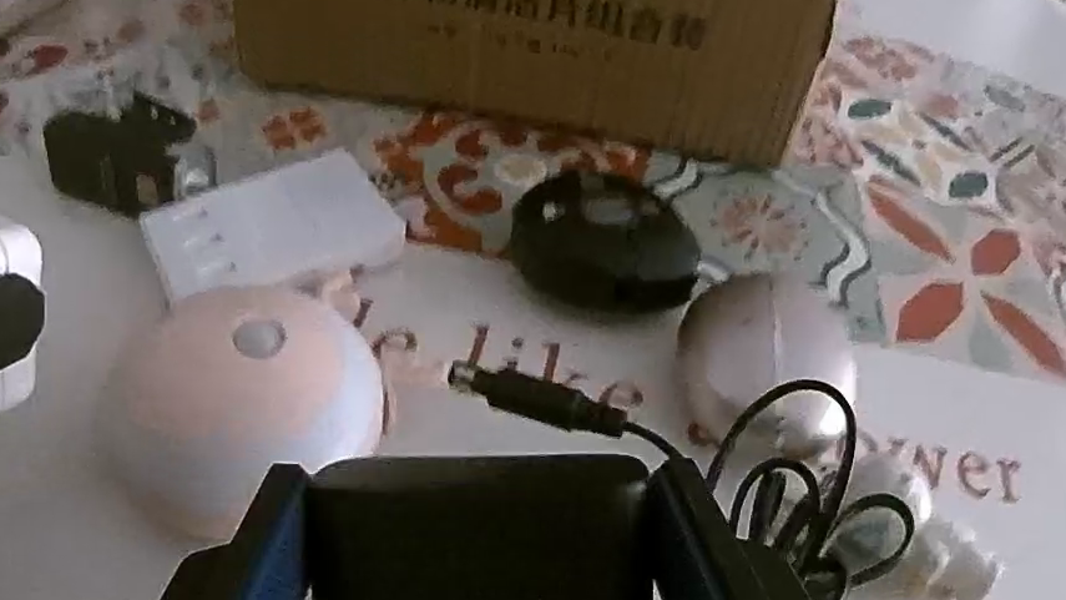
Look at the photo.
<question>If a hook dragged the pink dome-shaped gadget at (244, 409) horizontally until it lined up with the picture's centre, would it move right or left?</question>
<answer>right</answer>
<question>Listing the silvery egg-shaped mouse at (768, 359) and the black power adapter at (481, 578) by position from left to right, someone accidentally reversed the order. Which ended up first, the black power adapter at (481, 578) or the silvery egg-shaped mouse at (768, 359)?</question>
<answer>the silvery egg-shaped mouse</answer>
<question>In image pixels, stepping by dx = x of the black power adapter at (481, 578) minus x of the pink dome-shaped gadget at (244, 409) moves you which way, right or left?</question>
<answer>right</answer>
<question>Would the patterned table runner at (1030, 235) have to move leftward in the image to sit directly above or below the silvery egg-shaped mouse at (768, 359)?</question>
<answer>yes</answer>
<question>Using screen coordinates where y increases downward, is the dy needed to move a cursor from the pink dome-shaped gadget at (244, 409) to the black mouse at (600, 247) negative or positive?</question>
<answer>negative</answer>
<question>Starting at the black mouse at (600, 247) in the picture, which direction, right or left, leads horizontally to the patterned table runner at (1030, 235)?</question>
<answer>right</answer>
